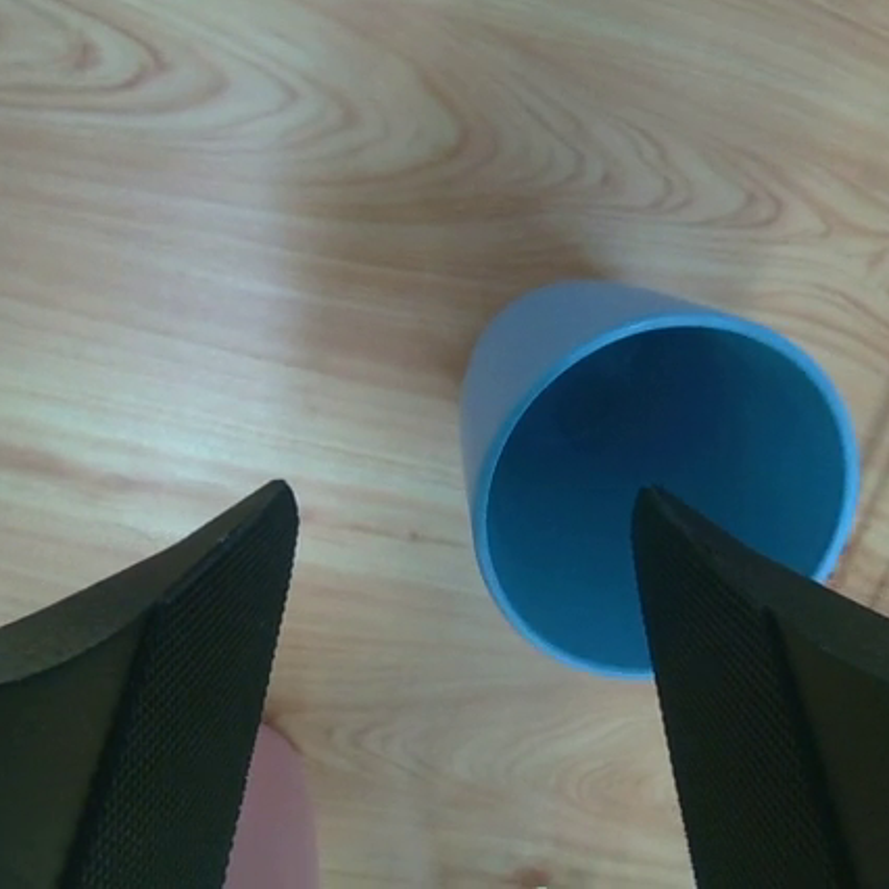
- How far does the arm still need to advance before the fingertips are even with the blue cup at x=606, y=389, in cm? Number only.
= 8.0
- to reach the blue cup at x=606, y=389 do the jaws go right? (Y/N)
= Y
